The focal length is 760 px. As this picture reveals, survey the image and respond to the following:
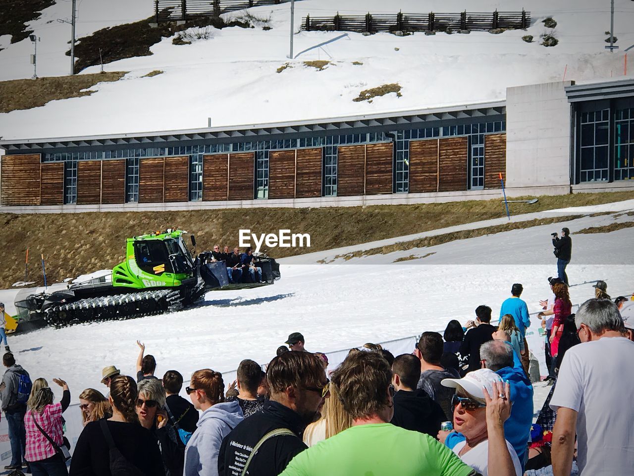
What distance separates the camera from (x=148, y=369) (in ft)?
23.9

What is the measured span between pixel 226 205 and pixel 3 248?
14.4 meters

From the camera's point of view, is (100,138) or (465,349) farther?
(100,138)

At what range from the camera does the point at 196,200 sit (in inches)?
1865

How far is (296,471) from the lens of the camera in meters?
2.93

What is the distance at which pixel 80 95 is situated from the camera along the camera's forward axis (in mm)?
76375

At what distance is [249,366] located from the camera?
513 cm

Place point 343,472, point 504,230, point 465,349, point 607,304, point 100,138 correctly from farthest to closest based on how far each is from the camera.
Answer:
point 100,138 > point 504,230 > point 465,349 > point 607,304 > point 343,472

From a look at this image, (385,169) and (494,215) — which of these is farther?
(385,169)

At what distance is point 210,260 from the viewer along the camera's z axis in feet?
78.9

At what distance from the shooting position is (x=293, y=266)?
33.2m

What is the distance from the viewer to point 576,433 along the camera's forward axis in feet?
14.2

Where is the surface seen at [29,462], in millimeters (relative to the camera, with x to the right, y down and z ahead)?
(-2601, 2036, 6906)

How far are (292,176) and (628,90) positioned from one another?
18809 millimetres

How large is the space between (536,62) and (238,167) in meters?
38.2

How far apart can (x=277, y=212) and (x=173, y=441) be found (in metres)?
38.2

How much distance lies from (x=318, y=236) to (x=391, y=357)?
33.4 metres

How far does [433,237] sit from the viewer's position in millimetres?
32656

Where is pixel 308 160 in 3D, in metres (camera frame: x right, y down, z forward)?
(-0.48, -4.50, 44.50)

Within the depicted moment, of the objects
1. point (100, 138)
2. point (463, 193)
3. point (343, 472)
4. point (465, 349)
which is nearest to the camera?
point (343, 472)

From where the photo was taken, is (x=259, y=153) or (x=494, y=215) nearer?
(x=494, y=215)

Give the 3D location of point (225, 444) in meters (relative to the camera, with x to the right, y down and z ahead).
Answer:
(-0.49, 1.10, 4.06)

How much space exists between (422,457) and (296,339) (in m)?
5.36
